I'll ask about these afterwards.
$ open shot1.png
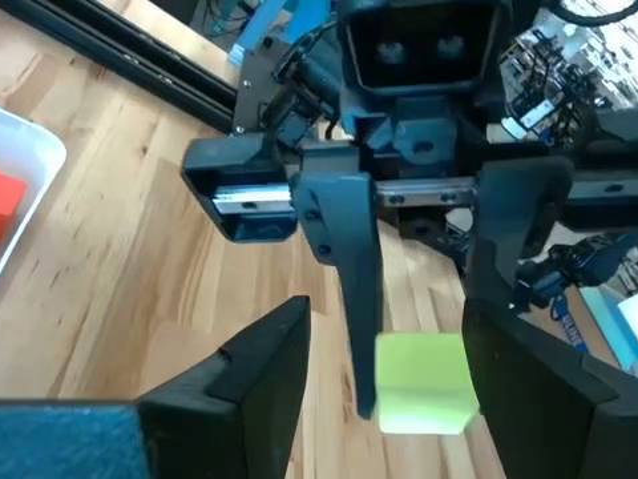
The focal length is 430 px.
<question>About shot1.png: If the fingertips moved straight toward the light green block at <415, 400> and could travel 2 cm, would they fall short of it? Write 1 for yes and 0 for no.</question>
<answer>1</answer>
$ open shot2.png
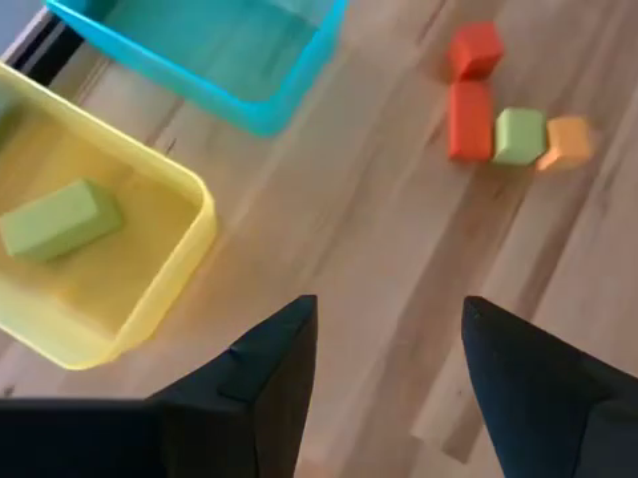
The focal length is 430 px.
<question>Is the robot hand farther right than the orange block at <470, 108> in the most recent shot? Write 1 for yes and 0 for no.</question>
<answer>0</answer>
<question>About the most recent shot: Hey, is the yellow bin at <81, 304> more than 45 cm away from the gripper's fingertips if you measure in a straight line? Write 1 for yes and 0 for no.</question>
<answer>0</answer>
